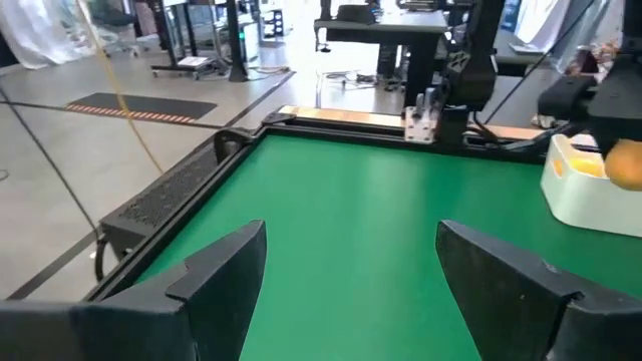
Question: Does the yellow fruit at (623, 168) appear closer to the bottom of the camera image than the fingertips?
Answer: no

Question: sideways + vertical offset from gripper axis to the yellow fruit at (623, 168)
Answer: right 32.2 centimetres and down 5.1 centimetres

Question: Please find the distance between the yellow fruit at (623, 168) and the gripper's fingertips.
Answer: 40.9 centimetres

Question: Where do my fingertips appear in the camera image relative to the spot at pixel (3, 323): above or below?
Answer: above

